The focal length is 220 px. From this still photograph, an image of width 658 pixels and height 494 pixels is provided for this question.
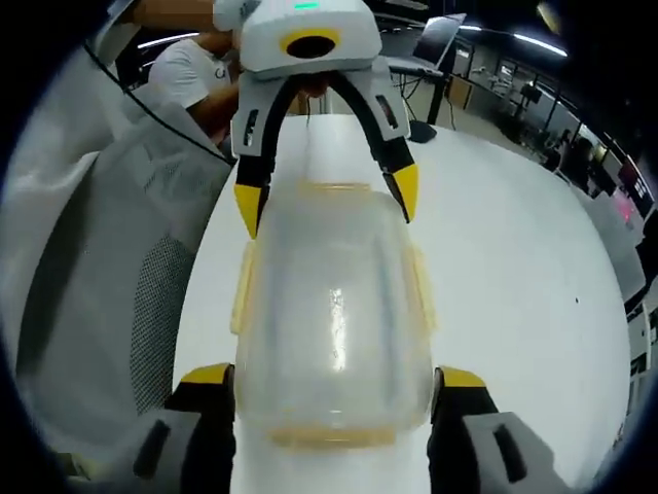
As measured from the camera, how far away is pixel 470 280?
0.210 m

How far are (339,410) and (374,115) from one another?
18.5 centimetres

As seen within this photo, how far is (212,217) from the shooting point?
0.252 metres

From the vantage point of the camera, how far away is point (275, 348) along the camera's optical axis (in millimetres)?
121

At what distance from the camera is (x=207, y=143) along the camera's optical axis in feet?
0.912

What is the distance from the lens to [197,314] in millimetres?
184

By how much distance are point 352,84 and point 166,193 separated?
10.13 inches

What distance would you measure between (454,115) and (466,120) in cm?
20.2

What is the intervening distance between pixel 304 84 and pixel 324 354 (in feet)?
0.659

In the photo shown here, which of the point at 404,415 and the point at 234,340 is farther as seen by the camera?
the point at 234,340

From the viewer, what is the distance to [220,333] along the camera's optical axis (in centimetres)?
17.6

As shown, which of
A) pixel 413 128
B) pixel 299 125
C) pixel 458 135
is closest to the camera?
pixel 413 128

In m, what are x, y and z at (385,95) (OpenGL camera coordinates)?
(0.038, 0.112, -0.112)

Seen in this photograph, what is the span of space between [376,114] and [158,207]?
265mm

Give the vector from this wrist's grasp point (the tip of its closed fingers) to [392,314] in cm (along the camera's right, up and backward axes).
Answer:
(2.9, 2.1, -0.4)

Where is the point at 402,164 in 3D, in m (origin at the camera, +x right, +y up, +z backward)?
(0.053, 0.070, -0.141)

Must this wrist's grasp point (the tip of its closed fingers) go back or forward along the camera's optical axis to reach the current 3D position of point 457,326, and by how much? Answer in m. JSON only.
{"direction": "forward", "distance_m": 0.055}

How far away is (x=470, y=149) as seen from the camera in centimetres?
39.4

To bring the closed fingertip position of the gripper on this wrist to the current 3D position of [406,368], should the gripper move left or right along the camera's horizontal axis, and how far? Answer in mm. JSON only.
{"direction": "right", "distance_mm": 35}

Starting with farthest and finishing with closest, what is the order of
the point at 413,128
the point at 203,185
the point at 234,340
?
the point at 413,128 > the point at 203,185 > the point at 234,340

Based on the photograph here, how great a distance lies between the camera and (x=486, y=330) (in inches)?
7.00

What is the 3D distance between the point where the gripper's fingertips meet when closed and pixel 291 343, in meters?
0.035

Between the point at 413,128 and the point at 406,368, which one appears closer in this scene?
the point at 406,368

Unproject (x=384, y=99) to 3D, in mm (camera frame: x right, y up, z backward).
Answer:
(37, 110, -115)

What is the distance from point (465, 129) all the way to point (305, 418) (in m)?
3.351

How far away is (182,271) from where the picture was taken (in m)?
0.229
